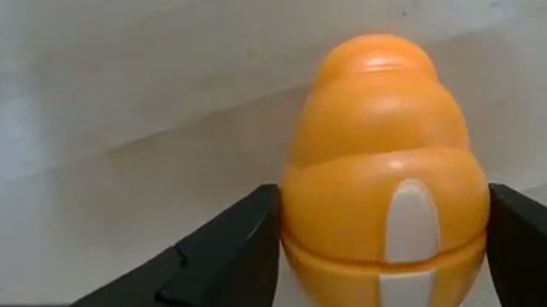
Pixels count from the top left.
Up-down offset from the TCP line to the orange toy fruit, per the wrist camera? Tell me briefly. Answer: Around 16mm up, I think.
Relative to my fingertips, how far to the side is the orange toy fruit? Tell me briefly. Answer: Maybe 3mm left.
